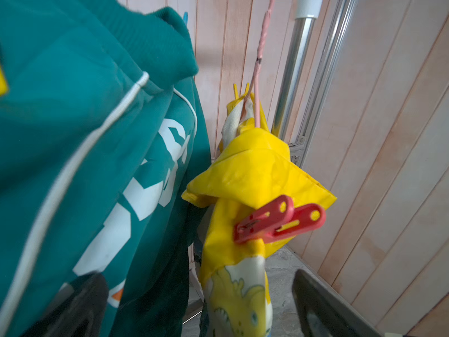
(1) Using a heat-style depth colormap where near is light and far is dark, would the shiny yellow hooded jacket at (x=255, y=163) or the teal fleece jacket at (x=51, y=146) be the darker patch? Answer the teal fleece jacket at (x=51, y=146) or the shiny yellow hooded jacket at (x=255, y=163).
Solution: the shiny yellow hooded jacket
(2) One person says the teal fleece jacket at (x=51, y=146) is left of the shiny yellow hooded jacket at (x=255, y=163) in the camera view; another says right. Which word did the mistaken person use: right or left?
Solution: right
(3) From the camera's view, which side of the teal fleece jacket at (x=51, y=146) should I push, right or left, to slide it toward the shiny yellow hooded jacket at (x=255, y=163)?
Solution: left
